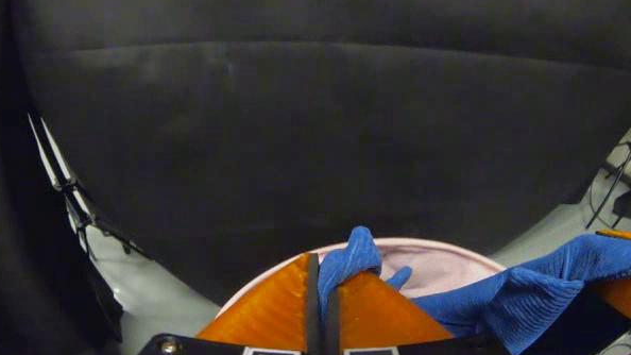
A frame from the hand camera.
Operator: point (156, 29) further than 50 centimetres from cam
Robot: No.
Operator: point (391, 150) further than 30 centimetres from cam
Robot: Yes.
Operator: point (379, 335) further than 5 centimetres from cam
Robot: Yes.
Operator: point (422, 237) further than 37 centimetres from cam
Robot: Yes.
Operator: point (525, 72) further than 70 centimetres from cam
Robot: No.
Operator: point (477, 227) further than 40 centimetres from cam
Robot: Yes.
